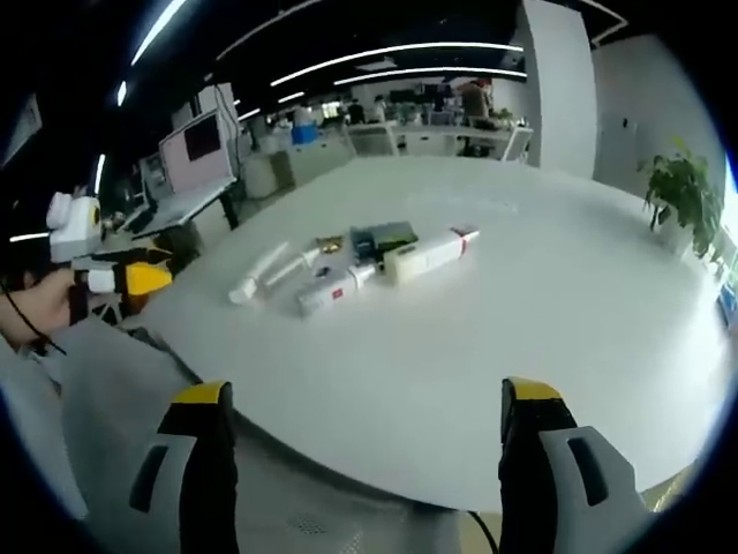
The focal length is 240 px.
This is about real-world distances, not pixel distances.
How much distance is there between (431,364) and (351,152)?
2.728 m

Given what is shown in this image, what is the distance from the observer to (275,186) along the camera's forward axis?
11.445 feet

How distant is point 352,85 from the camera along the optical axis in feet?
13.314

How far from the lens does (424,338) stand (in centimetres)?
26.1

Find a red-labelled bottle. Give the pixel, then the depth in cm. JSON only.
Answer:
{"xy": [329, 294], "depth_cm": 32.4}

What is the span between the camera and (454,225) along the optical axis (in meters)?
0.456

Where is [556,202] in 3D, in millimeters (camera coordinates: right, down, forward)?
(534, -210, 505)

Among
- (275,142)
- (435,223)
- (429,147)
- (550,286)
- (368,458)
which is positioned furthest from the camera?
(275,142)

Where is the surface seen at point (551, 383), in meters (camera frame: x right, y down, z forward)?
(0.191, 0.109, 0.178)

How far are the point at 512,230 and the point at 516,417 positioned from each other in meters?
0.446

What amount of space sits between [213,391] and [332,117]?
18.341ft

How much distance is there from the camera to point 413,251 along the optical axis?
0.330 metres

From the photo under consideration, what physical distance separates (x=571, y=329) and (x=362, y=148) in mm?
2164

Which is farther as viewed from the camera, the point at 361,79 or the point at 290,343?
the point at 361,79

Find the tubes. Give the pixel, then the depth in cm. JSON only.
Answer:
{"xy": [260, 275], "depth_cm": 38.5}

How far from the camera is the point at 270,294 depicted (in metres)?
0.369

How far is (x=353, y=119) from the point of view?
448.1 cm

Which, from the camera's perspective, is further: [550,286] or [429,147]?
[429,147]

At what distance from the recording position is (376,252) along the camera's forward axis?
1.345 ft

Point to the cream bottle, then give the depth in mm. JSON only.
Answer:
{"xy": [427, 254], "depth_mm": 333}
